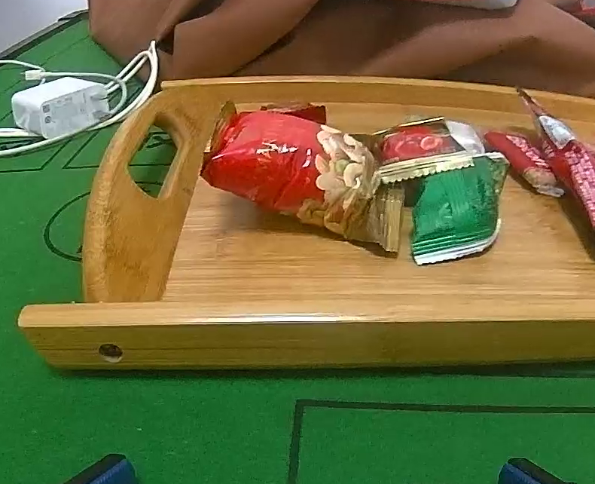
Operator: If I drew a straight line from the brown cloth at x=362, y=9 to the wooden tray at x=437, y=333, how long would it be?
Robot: 274 mm
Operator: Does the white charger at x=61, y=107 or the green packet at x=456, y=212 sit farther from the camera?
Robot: the white charger
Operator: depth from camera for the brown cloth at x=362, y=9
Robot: 369 mm
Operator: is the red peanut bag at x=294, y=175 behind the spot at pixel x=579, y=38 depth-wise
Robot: no
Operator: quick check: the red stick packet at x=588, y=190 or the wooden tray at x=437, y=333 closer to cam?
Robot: the wooden tray
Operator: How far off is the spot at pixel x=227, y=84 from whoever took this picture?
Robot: 376 mm
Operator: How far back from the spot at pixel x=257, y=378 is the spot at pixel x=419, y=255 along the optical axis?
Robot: 38 mm
